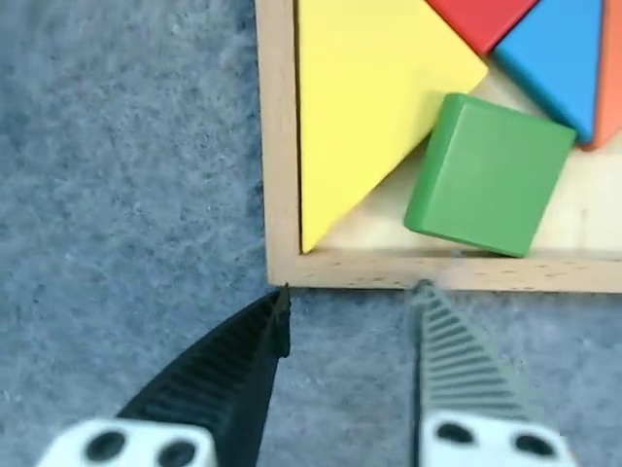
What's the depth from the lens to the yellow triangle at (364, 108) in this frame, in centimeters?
11.4
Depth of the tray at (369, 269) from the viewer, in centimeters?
12.3
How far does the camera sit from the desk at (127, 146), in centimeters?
13.2
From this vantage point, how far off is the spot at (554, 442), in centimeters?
7.1
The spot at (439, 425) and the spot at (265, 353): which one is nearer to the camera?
spot at (439, 425)
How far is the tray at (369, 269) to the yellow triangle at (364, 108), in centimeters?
4.4
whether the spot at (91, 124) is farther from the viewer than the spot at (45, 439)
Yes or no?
no
